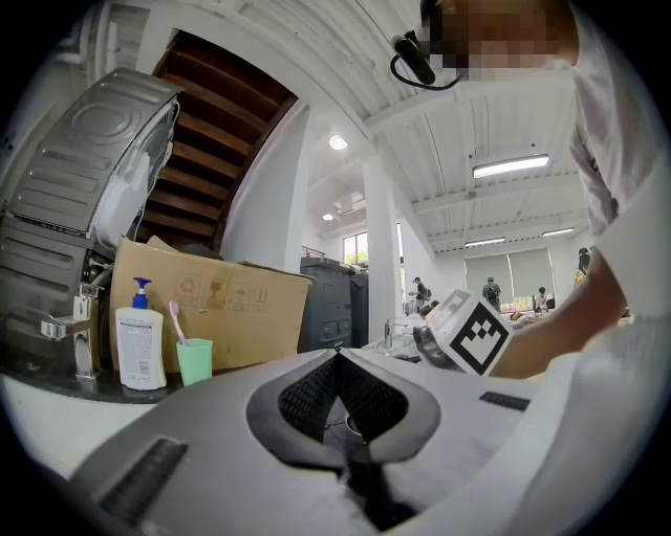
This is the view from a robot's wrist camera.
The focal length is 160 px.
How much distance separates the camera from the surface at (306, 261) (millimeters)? 1087 mm or so.
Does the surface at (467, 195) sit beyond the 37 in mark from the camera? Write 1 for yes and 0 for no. 1
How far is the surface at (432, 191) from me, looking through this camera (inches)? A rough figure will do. It's 99 in away.
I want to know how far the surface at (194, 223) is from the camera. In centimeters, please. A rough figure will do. About 167 cm from the camera.
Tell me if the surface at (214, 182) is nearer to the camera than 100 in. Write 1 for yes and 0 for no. 1
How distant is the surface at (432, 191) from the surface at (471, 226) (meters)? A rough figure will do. Close to 2.18 m.
